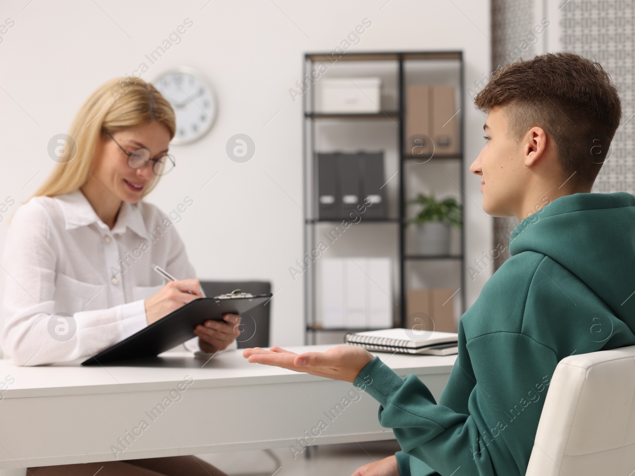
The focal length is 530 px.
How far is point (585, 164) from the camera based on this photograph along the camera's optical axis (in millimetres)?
809

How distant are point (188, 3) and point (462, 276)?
233 cm

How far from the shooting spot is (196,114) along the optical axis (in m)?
3.29

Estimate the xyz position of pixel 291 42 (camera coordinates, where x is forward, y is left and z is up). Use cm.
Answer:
(325, 16, 119)

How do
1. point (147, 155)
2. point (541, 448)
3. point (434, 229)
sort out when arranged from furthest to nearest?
point (434, 229) → point (147, 155) → point (541, 448)

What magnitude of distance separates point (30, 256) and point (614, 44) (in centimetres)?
327

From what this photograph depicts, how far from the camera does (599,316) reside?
2.15 ft

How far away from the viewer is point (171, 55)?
329 cm

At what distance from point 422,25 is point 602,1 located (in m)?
1.07

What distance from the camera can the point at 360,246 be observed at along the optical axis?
325cm

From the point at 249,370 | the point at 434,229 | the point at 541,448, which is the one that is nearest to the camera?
the point at 541,448

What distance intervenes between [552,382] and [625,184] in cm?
299

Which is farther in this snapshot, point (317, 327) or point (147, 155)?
point (317, 327)

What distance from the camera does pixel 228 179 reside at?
329 centimetres

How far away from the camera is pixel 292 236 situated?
10.7ft

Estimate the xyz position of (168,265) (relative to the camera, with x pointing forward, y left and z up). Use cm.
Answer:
(173, 48, -9)

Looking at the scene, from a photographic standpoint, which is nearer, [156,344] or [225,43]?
[156,344]

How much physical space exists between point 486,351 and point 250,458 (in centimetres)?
185

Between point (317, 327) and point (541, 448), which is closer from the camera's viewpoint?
point (541, 448)

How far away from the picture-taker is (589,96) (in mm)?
810

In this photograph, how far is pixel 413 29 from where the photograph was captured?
10.4 feet

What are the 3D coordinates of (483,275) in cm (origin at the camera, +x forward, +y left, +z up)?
(312, -98, -22)

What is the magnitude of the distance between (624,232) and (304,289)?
103 inches
